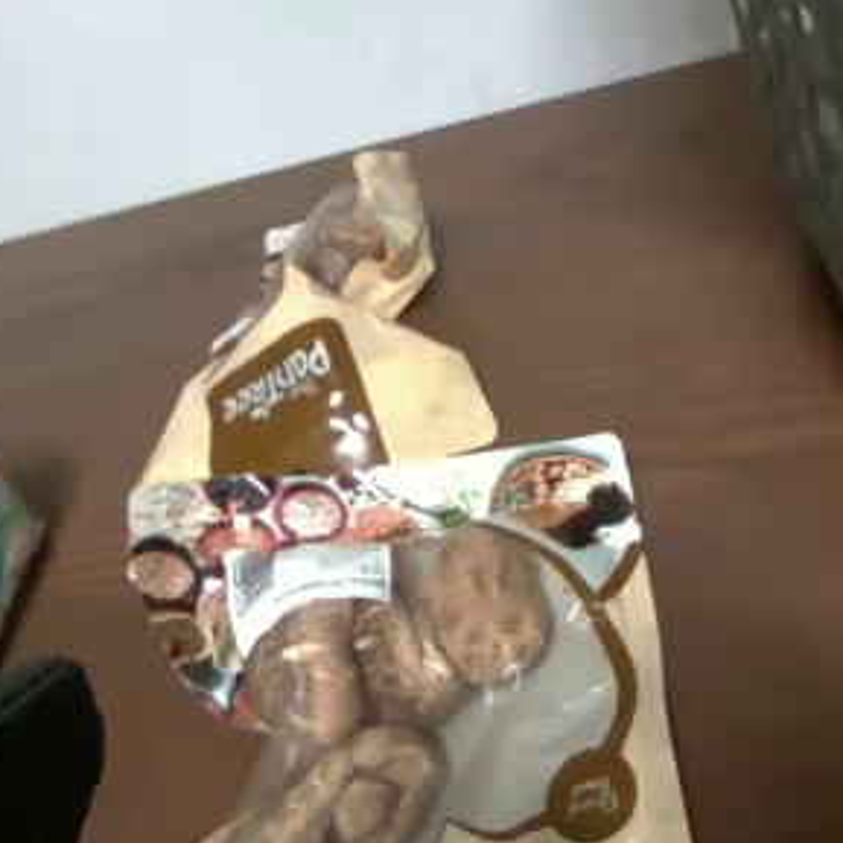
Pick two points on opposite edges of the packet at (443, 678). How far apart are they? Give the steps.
True size ~ 12.3 cm
Edge pixels: (221, 693), (661, 665)
Size in pixels = sqrt((661 - 221)**2 + (693 - 665)**2) = 441 px
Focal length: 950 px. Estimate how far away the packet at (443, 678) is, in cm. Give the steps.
Depth = focal length * true size / size in pixels = 950 * 12.3 / 441 = 26.5 cm
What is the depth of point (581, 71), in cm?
60.4
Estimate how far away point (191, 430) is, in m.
0.382
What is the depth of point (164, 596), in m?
0.272
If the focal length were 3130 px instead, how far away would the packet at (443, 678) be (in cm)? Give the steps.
Depth = focal length * true size / size in pixels = 3130 * 12.3 / 441 = 87.3 cm
